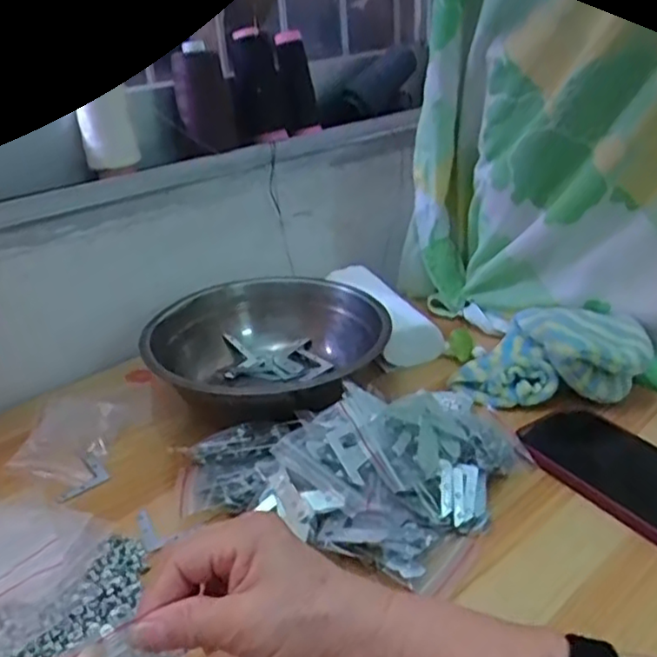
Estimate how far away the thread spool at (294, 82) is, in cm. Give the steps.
Opposite edges: (288, 29), (305, 130)
Real size ≈ 11.8 cm
Apparent size = √((305 − 288)² + (130 − 29)²) = 102 px
Focal length ≈ 670 px
Depth = focal length × real size / apparent size = 670 × 11.8 / 102 = 77.5 cm
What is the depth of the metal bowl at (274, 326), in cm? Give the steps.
Opposite edges: (141, 357), (390, 327)
Real size ≈ 23.0 cm
Apparent size = √((390 − 141)² + (357 − 327)²) = 251 px
Depth = focal length × real size / apparent size = 670 × 23.0 / 251 = 61.4 cm
